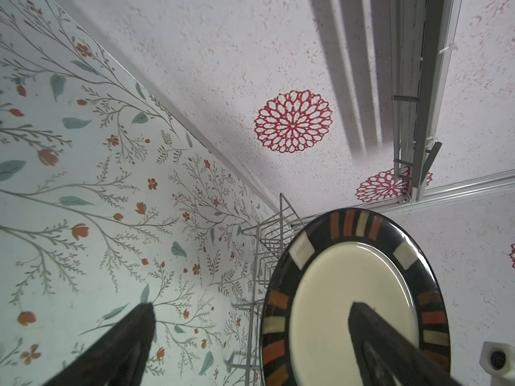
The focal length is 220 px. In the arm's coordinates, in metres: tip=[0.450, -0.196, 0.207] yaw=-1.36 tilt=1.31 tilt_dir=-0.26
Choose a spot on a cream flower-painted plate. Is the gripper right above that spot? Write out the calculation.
Cream flower-painted plate: at (352, 258)
Spot straight below the gripper: (39, 329)
Error right in the image ~ 0.166 m
Error up in the image ~ 0.060 m
Image right, in the arm's axes = (cos(yaw), sin(yaw)) = (cos(-1.36), sin(-1.36)) = (0.209, -0.978)
Image up, in the arm's axes = (-sin(yaw), cos(yaw)) = (0.978, 0.209)
Move = error right * image right + error up * image up = 0.166 * (0.209, -0.978) + 0.060 * (0.978, 0.209) = (0.093, -0.150) m
Goal = tip + move = (0.450, -0.196) + (0.093, -0.150) = (0.543, -0.346) m
Length of the move = sqrt(0.093**2 + (-0.150)**2) = 0.176 m
Lined up (within 0.02 m)? 0.176 >= 0.02, so no
